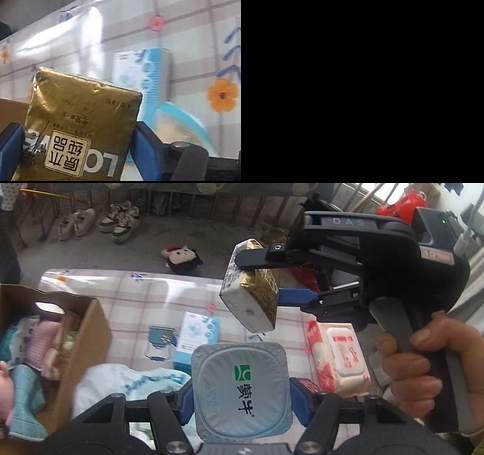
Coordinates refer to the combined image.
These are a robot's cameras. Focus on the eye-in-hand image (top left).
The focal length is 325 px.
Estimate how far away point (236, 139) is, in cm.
29.7
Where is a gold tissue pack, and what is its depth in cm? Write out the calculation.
Pixel: (72, 143)
Edge pixels: (25, 137), (123, 163)
Span in pixels = √((123 - 25)² + (163 - 137)²) = 101 px
Physical span ≈ 4.0 cm
Distance from the camera = focal length · physical span / span in pixels = 325 · 4.0 / 101 = 12.9 cm
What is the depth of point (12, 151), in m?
0.113
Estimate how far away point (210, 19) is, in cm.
35.1
